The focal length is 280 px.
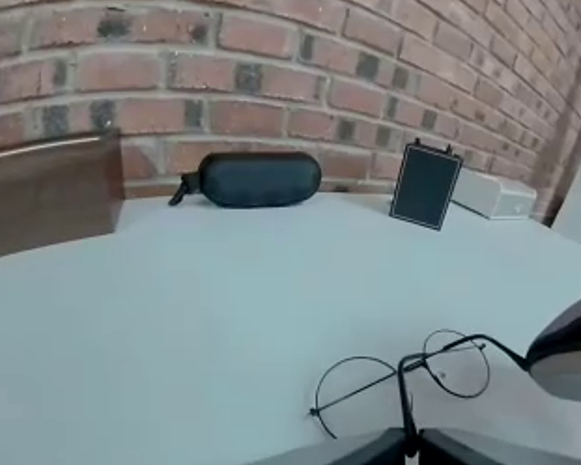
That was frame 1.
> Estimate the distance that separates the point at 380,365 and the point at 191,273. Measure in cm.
They're about 17.9 cm apart.
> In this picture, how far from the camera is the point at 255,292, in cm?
It's about 24.0 cm away.
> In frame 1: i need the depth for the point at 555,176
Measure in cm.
88.8 cm, roughly.
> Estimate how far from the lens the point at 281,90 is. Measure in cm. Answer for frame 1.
44.6 cm, roughly.
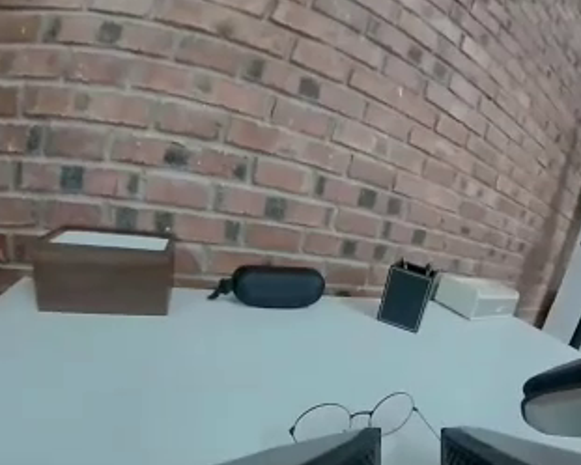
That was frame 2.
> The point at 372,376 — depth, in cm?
Approximately 33.8 cm.
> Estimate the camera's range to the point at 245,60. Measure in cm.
The depth is 50.6 cm.
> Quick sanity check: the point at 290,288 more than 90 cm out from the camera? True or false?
False
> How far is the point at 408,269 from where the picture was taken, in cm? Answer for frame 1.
28.6 cm from the camera.
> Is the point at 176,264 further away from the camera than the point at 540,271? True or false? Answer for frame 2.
False
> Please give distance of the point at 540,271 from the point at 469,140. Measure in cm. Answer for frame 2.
79.7 cm
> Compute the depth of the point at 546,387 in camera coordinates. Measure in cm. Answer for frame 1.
Depth: 8.6 cm.
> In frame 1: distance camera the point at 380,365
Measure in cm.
Depth: 16.8 cm.
